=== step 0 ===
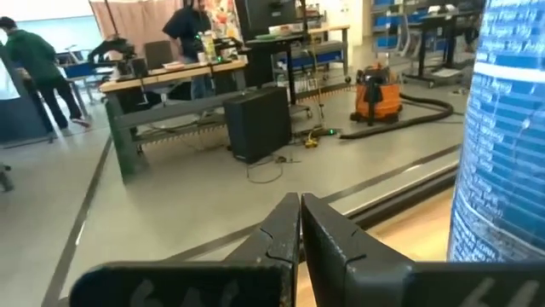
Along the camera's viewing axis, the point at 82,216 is 2.0 m out.
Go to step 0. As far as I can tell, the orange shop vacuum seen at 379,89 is 2.7 m from the camera.
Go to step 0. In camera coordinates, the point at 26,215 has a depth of 2.1 m.
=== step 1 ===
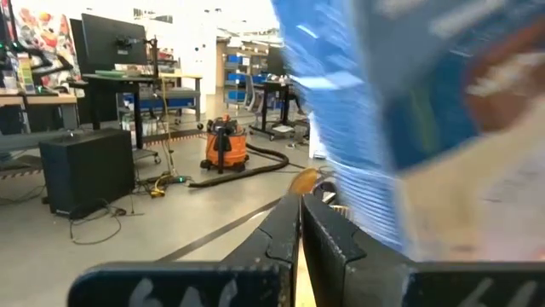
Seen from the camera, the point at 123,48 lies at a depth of 2.6 m.
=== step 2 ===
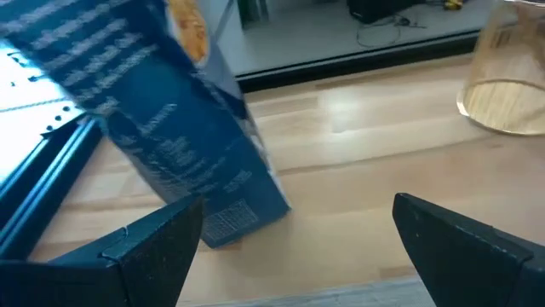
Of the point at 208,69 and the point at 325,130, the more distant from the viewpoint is the point at 325,130.
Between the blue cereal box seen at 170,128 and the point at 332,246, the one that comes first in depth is the blue cereal box seen at 170,128.
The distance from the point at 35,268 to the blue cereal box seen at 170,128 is 0.1 m.
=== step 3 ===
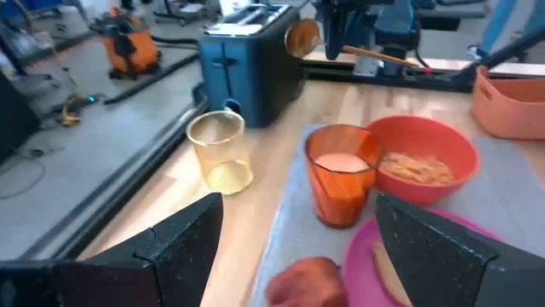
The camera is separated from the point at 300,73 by 0.6 m.
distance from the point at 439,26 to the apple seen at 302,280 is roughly 1.0 m
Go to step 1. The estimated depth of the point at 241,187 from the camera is 2.7 m.
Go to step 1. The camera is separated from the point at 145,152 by 3.1 m.
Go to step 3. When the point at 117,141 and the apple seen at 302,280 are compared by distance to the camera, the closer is the apple seen at 302,280.
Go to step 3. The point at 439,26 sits 0.9 m from the camera.
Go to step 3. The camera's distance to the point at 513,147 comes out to 0.5 m.
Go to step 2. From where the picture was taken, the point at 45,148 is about 0.3 m away.
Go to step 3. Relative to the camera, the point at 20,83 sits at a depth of 2.5 m.
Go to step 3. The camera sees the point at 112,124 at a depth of 2.1 m.
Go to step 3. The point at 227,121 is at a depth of 0.4 m.
